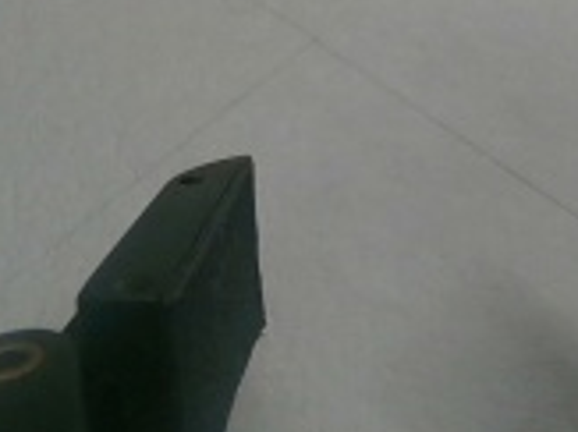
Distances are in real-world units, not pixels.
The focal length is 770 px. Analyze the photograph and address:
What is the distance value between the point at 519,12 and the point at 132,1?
0.297 feet

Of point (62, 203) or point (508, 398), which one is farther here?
point (62, 203)

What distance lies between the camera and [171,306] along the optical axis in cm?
6.9

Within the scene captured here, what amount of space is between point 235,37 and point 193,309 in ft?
0.367

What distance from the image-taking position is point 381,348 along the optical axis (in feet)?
0.436

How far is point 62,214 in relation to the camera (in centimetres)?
15.7

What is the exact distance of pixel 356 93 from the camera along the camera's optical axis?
0.162m

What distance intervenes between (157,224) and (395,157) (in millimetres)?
79

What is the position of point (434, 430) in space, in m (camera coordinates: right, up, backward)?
(0.024, -0.035, -0.125)

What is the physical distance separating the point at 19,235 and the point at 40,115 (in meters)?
0.029

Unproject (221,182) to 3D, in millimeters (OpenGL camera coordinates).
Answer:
(-7, 4, -91)

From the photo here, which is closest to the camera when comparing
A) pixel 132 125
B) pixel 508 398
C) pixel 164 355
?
pixel 164 355

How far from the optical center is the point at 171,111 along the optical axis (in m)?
0.167

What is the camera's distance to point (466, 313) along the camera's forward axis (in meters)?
0.134

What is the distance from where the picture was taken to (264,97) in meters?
0.165

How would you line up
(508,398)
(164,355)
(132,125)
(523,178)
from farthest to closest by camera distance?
(132,125)
(523,178)
(508,398)
(164,355)

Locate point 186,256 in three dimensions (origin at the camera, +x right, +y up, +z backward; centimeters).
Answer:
(-0.9, -0.4, -7.6)

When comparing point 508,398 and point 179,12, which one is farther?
point 179,12

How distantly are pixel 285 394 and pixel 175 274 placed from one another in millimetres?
65

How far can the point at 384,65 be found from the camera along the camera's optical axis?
0.541 feet

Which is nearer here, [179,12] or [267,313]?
[267,313]

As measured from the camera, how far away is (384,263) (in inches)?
5.55

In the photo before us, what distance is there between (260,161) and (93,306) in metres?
0.089
